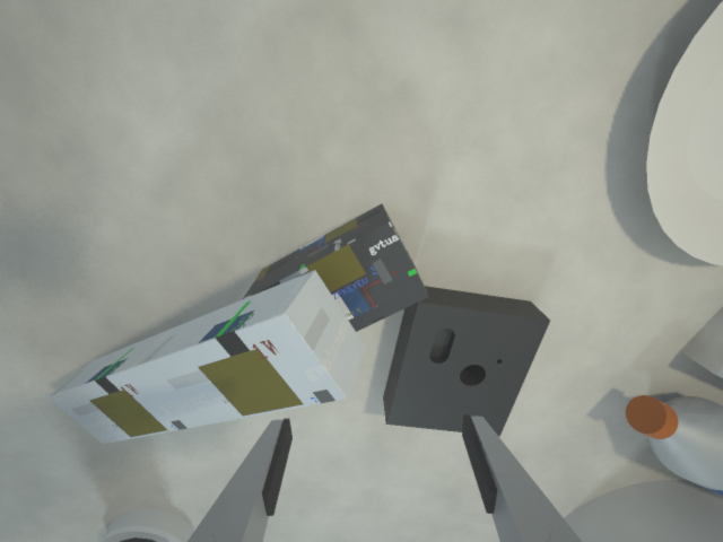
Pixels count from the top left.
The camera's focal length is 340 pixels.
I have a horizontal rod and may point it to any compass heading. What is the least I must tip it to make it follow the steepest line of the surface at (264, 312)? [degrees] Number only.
90

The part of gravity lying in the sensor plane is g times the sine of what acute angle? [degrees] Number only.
22

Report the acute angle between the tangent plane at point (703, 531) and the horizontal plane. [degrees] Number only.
88

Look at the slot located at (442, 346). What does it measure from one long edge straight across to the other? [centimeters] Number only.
1.4

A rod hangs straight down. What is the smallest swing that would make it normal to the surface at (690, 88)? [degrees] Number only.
27

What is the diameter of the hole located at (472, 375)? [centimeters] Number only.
2.0

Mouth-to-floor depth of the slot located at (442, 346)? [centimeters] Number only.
0.8

